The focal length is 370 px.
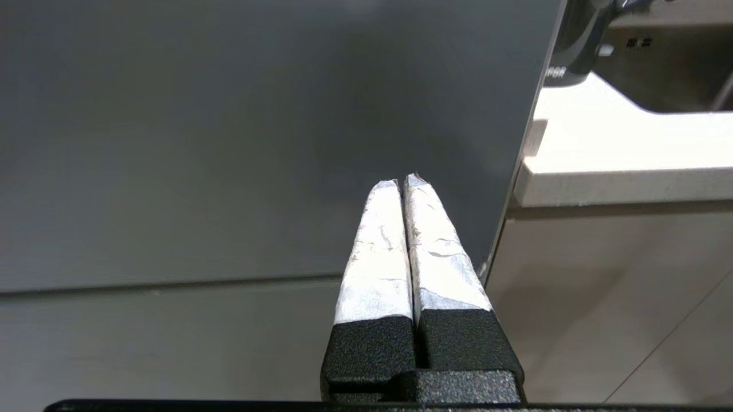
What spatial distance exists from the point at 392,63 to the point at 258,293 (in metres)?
0.21

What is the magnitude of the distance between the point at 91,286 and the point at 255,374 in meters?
0.18

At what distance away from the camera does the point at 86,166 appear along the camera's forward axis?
223 mm

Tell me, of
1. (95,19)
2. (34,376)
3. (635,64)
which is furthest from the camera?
(635,64)

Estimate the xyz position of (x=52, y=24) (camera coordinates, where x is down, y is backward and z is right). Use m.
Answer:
(-0.089, -0.173, -0.147)

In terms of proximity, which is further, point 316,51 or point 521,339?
point 521,339

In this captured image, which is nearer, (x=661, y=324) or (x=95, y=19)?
(x=95, y=19)

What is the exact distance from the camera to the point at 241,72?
192mm

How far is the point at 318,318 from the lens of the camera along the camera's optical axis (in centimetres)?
33.5

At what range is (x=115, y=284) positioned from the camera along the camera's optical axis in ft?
0.96

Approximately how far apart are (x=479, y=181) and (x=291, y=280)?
16.7 cm

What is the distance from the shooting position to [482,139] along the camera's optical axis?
22.8 centimetres

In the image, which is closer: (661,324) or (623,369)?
(661,324)

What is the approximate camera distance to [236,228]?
0.26 metres

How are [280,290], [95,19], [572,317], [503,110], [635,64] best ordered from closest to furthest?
[95,19], [503,110], [280,290], [572,317], [635,64]

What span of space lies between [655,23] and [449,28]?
2.682ft

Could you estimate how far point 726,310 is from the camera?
527mm

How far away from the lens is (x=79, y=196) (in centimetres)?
23.7

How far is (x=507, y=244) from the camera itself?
0.41 meters

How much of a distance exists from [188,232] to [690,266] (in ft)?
1.86

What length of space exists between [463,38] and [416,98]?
3.8cm

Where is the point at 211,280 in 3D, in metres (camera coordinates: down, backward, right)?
(0.054, -0.297, -0.123)

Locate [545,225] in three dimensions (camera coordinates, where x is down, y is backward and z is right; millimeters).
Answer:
(12, -396, 193)
